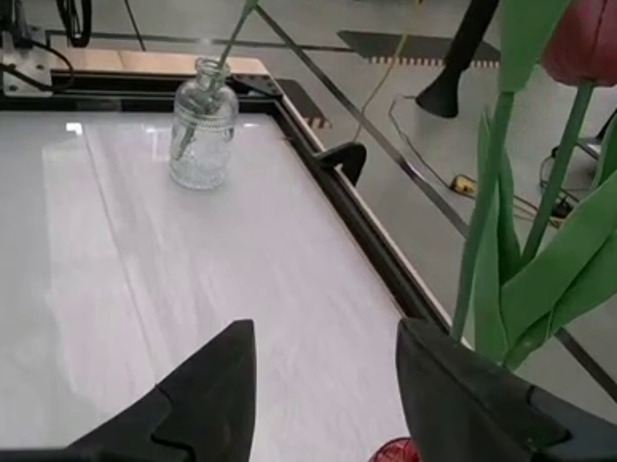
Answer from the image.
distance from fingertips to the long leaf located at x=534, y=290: 4.7 in
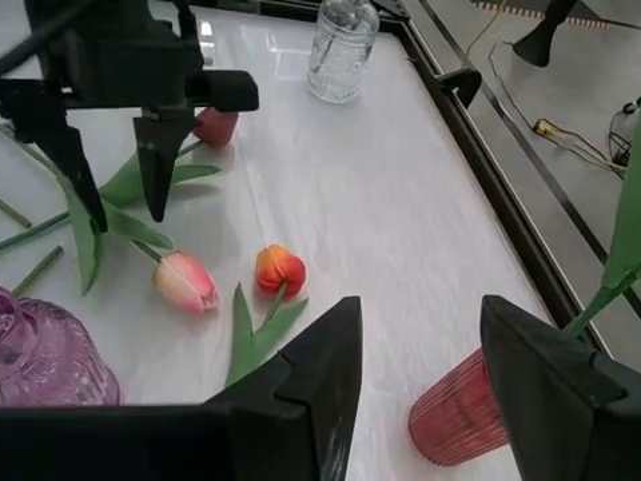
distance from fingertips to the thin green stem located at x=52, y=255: 11.8 in
